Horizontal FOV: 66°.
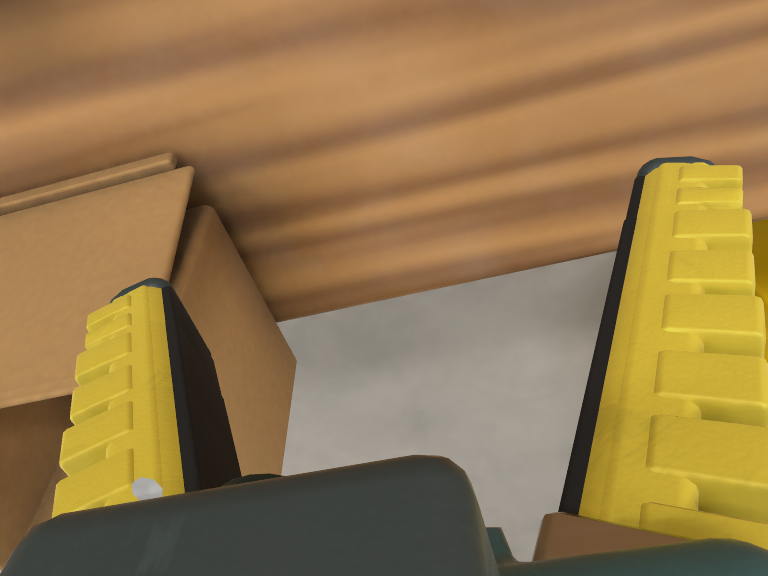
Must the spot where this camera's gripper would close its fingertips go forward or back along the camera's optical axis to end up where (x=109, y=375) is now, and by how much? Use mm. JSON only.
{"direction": "back", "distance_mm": 31}

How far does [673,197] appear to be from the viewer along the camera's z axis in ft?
0.360

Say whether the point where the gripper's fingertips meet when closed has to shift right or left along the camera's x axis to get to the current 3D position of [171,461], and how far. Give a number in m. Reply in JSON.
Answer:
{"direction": "left", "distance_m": 0.036}

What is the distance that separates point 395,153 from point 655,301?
234 millimetres

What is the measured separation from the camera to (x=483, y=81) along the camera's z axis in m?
0.287

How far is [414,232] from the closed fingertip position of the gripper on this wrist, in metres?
0.194

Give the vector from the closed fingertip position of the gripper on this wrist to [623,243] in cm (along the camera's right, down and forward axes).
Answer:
(3.9, -0.4, -3.7)

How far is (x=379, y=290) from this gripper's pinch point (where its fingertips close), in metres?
0.215

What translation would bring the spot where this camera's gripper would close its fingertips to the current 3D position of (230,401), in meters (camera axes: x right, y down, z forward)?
(-0.078, 0.058, 0.143)

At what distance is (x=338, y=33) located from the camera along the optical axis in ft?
0.906

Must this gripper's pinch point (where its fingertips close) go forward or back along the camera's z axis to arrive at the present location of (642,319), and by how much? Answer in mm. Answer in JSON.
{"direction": "back", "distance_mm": 57}

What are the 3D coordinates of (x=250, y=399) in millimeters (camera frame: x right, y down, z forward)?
(-69, 58, 308)

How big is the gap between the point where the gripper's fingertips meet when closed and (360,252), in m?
0.201

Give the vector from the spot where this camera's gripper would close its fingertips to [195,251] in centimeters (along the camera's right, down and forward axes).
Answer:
(-9.4, -1.4, 14.2)

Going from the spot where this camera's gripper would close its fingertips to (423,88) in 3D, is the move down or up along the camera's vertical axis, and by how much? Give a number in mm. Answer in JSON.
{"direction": "up", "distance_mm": 94}

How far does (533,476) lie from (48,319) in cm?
157.7

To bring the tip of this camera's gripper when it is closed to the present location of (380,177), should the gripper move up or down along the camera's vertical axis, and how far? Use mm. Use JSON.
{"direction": "up", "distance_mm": 55}

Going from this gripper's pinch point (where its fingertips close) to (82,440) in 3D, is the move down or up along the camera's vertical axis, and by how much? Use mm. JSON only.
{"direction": "down", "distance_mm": 29}

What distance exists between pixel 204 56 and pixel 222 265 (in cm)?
10.2

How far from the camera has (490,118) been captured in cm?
29.7
